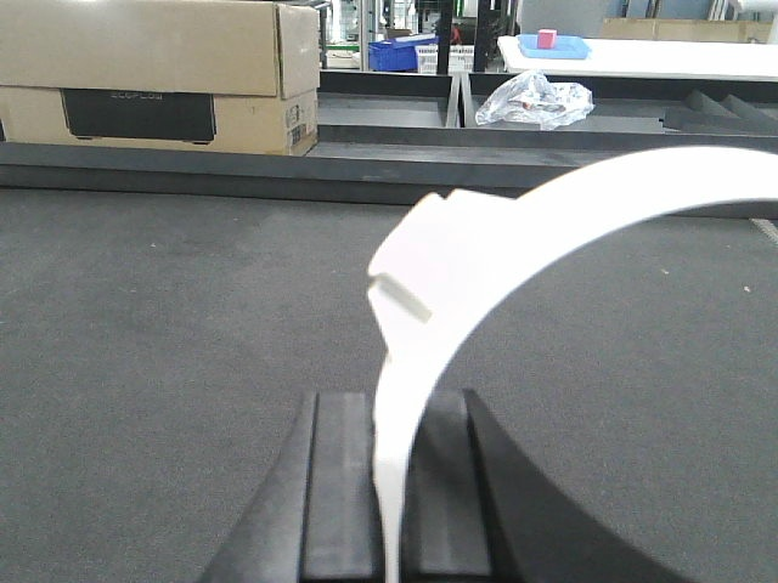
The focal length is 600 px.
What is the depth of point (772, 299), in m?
0.755
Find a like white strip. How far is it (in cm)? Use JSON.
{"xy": [585, 201], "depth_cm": 9.7}
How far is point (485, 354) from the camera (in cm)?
65.2
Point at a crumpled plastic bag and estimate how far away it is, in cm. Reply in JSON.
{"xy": [535, 98], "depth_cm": 162.6}
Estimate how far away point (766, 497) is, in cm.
49.5
